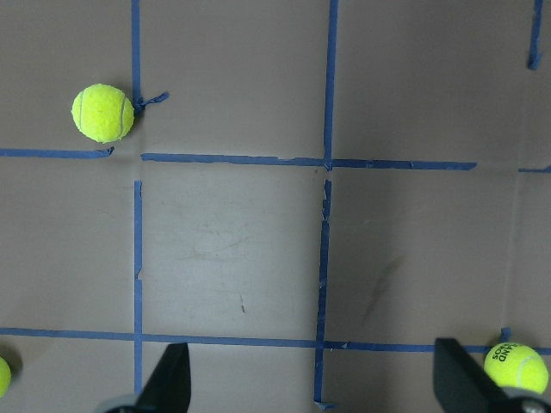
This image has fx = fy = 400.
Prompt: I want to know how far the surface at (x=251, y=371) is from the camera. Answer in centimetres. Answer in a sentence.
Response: The surface at (x=251, y=371) sits about 53.2 centimetres away.

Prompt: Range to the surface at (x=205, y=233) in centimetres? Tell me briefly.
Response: 51.3 centimetres, roughly.

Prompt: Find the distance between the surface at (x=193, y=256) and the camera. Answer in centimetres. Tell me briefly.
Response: 51.6 centimetres.

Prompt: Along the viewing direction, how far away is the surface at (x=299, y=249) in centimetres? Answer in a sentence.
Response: It's 51.3 centimetres away.

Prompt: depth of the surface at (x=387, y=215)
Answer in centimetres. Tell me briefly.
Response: 50.6 centimetres.

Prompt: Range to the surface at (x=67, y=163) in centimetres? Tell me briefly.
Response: Looks like 50.5 centimetres.

